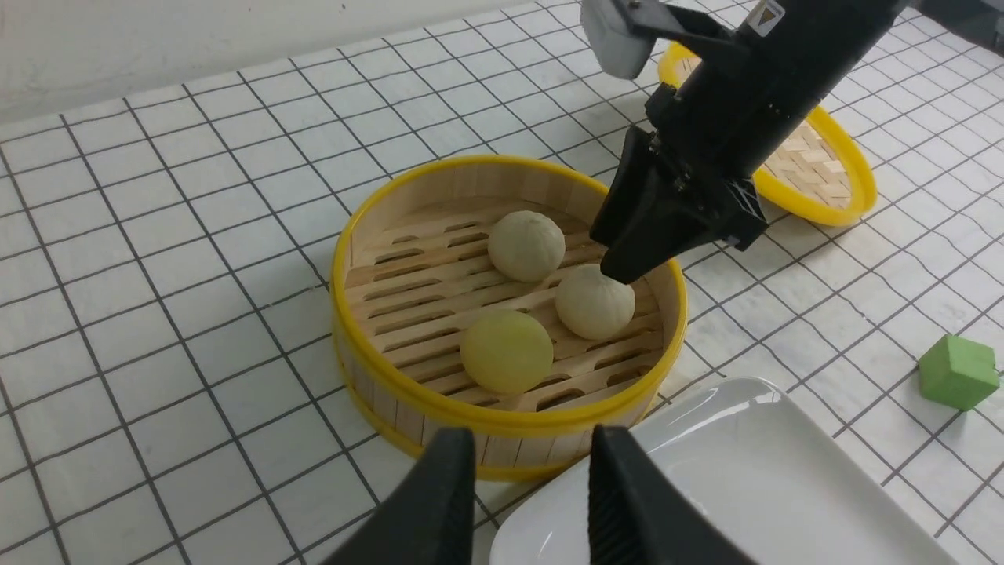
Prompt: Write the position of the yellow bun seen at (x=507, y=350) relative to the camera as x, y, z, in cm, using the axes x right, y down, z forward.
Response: 0.0, 3.4, 41.3

